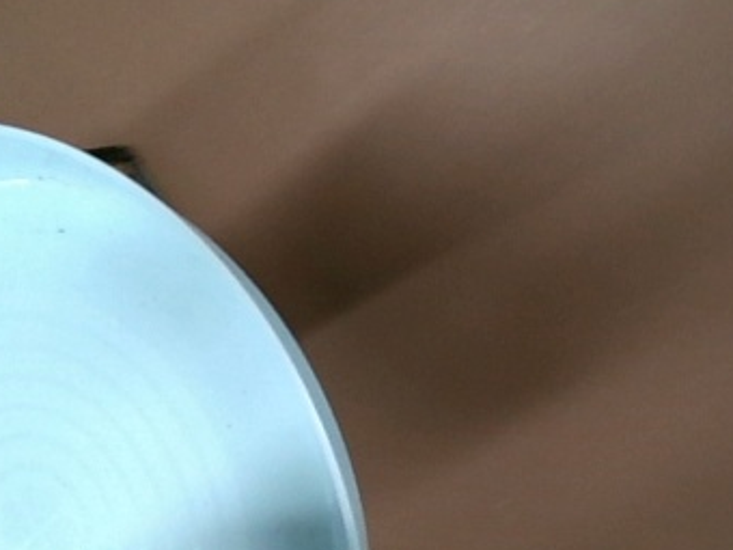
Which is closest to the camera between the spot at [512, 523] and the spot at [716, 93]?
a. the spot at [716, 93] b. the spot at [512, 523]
a
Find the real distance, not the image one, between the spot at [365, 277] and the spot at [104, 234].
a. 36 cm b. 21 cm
a
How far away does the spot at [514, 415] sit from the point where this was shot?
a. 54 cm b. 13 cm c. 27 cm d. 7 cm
a
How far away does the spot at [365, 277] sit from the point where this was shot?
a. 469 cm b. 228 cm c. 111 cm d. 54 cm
d
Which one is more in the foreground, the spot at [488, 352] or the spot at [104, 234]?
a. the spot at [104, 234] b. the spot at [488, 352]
a
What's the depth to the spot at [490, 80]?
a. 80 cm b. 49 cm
b
